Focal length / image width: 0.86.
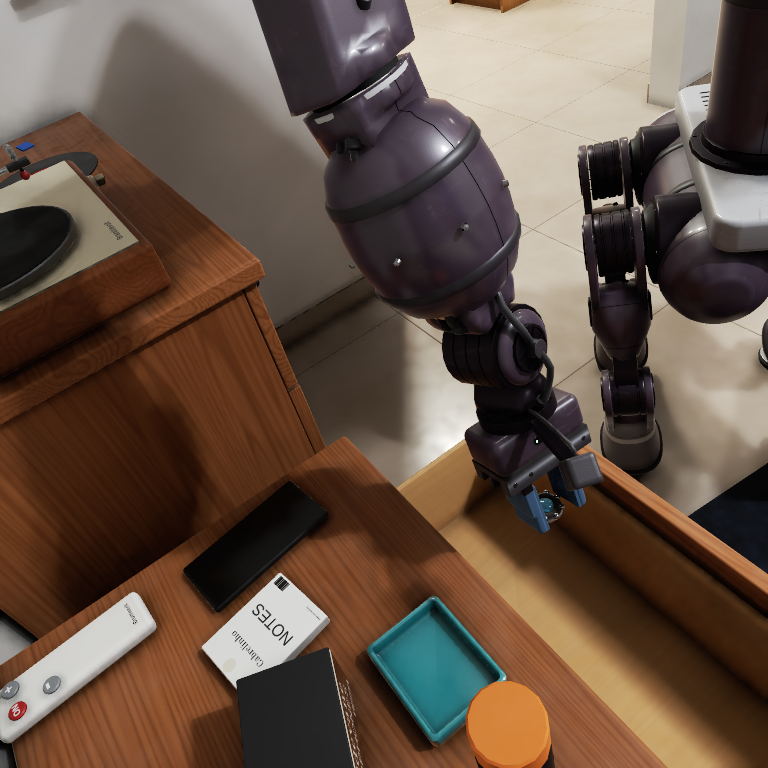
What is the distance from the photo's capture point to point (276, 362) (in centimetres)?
84.3

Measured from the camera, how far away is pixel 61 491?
0.755 m

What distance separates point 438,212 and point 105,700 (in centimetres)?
54.1

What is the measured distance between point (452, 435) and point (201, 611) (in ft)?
2.876

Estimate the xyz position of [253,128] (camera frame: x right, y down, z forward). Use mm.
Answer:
(-288, -564, 1473)

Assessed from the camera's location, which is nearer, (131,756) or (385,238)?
(385,238)

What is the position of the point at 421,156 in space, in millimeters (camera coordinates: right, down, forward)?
(24, -145, 424)

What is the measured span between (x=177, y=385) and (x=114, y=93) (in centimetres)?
80.7

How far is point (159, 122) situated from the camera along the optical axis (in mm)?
1355

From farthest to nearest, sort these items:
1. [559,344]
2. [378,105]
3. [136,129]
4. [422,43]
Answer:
[422,43] → [559,344] → [136,129] → [378,105]

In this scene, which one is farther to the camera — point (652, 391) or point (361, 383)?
point (361, 383)

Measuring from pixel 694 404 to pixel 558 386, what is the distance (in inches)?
11.09

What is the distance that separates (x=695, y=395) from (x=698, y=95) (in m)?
0.609

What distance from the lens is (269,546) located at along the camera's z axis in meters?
0.700

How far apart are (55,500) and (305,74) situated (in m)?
0.571

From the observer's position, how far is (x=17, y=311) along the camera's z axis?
2.144ft

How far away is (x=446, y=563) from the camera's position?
65.3cm

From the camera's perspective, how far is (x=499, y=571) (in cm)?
88.6

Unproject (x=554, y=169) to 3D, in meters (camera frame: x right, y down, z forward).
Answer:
(0.558, -0.703, 2.185)

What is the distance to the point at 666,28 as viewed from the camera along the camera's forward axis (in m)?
2.160

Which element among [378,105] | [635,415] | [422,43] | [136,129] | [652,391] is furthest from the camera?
[422,43]

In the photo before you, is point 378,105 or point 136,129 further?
point 136,129

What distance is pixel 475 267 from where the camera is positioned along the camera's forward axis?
0.460m
